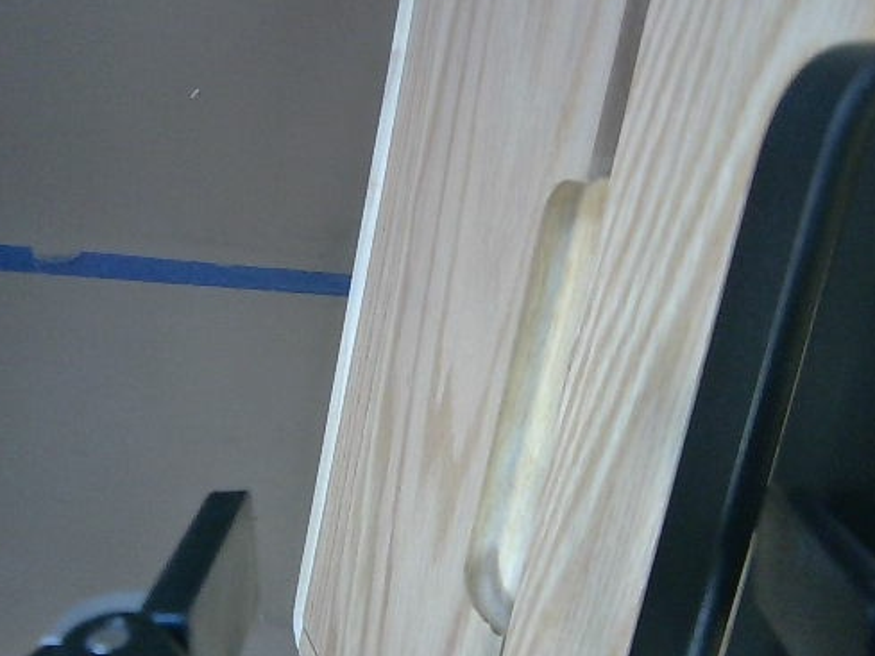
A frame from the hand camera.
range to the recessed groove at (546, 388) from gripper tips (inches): 2.7
